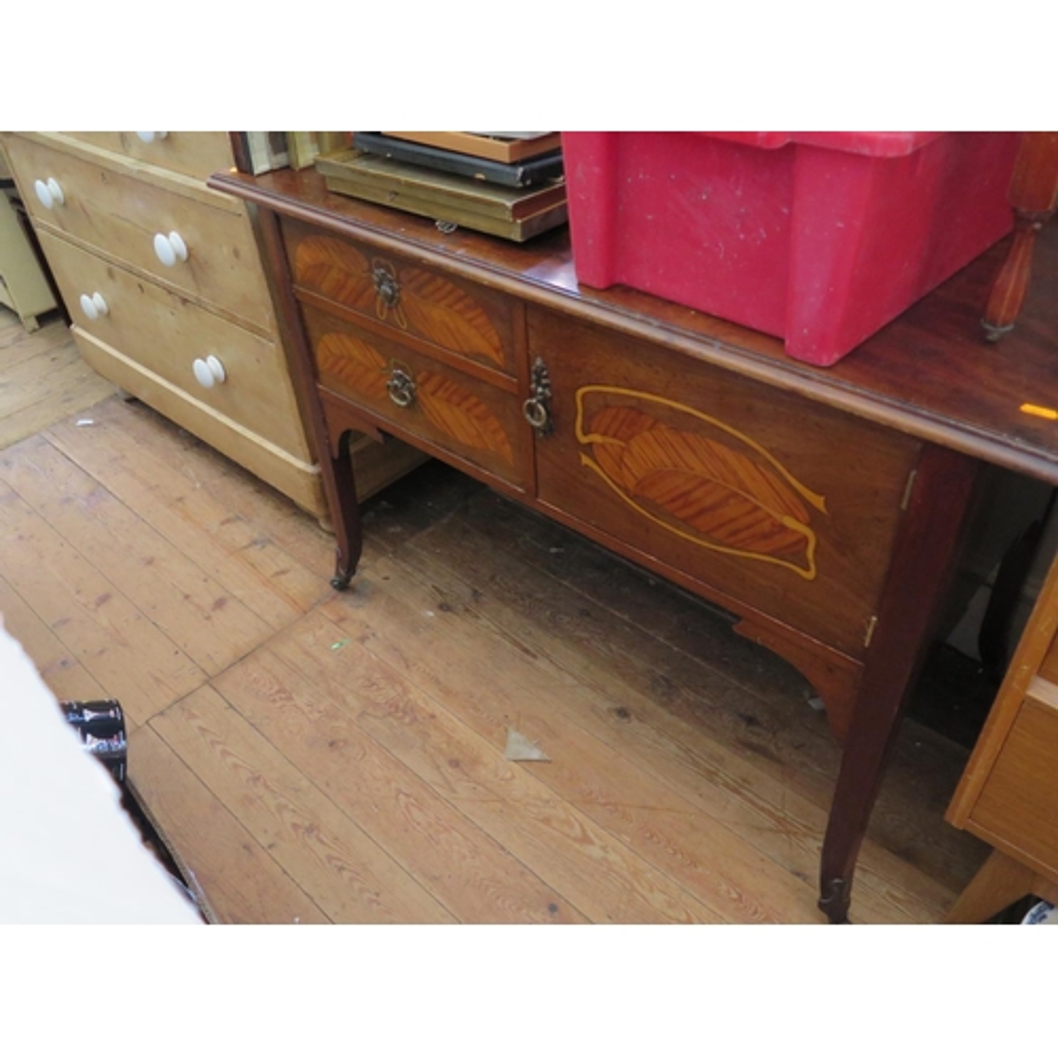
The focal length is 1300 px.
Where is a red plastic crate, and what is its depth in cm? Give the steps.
Position in the image: (788, 225)
Endpoints: (572, 221), (1012, 221)
Apparent span = 1012 - 572 = 440 px
Actual span ~ 50.0 cm
Depth = focal length * actual span / apparent span = 1300 * 50.0 / 440 = 147.7 cm
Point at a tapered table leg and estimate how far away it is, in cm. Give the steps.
Position in the image: (896, 659)
Endpoints: (828, 917), (951, 451)
Apparent span = sqrt((951 - 828)**2 + (917 - 451)**2) = 482 px
Actual span ~ 58.3 cm
Depth = focal length * actual span / apparent span = 1300 * 58.3 / 482 = 157.2 cm
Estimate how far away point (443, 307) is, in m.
1.871
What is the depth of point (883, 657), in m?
1.615
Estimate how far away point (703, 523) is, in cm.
171.4
